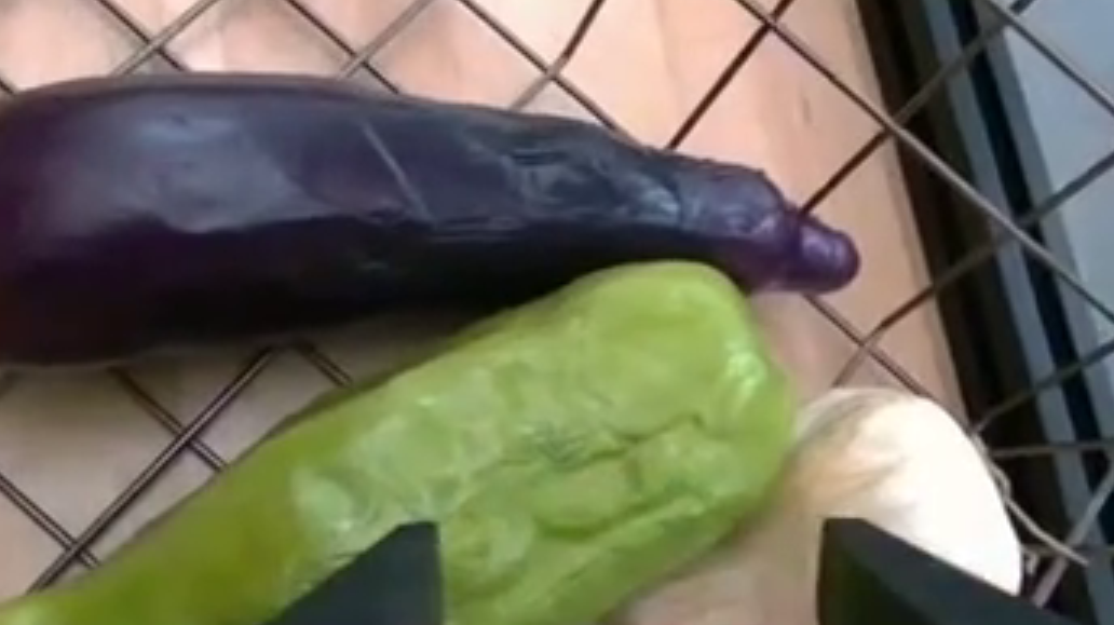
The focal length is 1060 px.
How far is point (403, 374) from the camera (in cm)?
15.6
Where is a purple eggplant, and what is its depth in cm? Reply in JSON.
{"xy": [134, 218], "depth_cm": 15.8}
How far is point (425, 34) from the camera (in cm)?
22.5
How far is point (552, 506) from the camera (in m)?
0.152
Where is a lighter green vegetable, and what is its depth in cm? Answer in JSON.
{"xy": [578, 438], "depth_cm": 15.7}
